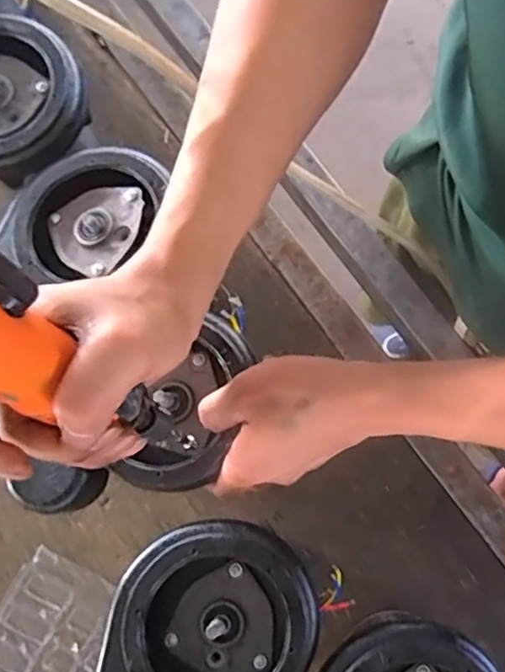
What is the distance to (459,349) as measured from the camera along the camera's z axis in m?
0.558

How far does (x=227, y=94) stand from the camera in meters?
0.324

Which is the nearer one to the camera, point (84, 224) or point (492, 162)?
point (492, 162)

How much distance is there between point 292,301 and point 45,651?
0.372 m

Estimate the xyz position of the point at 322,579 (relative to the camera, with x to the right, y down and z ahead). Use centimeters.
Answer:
(6.3, 21.3, 50.3)

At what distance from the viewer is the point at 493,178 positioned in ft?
1.128

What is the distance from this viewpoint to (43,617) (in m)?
0.532

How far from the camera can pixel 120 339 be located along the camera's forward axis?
26.5 centimetres

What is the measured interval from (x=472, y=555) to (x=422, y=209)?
1.008 feet

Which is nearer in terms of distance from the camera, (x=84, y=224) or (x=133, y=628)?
(x=133, y=628)

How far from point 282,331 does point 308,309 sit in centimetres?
3.3

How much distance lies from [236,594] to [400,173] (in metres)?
0.368

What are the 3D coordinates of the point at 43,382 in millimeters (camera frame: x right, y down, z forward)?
(-80, 21, 260)

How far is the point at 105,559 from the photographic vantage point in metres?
0.559

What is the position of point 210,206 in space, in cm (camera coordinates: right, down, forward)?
(-1.8, -6.4, 32.2)

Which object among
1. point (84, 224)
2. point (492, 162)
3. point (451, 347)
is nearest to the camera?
point (492, 162)

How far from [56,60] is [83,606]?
0.429 m

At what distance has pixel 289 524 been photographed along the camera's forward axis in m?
0.541

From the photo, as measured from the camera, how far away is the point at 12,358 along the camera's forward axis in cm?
25.3

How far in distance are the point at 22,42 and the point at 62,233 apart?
14.9cm

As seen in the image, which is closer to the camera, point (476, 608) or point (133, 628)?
point (133, 628)

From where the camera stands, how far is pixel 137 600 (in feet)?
1.202

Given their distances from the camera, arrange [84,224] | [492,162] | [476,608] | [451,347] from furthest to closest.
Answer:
[451,347] > [476,608] > [84,224] > [492,162]
